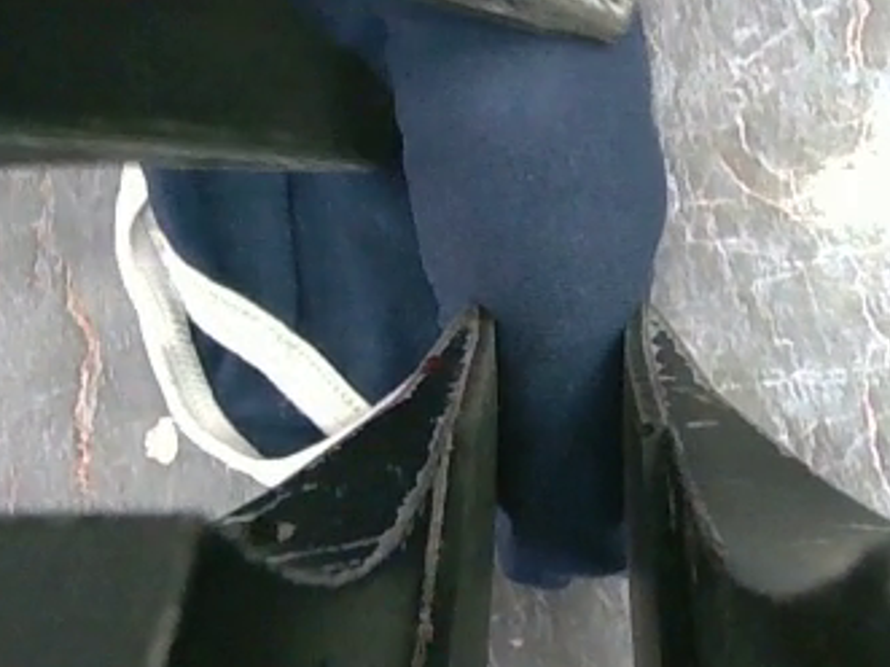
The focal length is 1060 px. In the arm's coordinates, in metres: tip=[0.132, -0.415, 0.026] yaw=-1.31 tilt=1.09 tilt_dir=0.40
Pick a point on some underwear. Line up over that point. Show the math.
Underwear: at (536, 143)
Where the gripper would land: (560, 316)
Offset right in the image ≈ 0.002 m
Offset up in the image ≈ 0.020 m
Image right, in the arm's axes = (cos(yaw), sin(yaw)) = (cos(-1.31), sin(-1.31)) = (0.258, -0.966)
Image up, in the arm's axes = (-sin(yaw), cos(yaw)) = (0.966, 0.258)
Move = offset right * image right + offset up * image up = 0.002 * (0.258, -0.966) + 0.020 * (0.966, 0.258) = (0.020, 0.003) m
New position = tip + move = (0.132, -0.415) + (0.020, 0.003) = (0.152, -0.412) m
Distance to move = sqrt(0.020^2 + 0.003^2) = 0.02022 m
Lined up before the move (within 0.02 m)? 0.02022 >= 0.02, so no
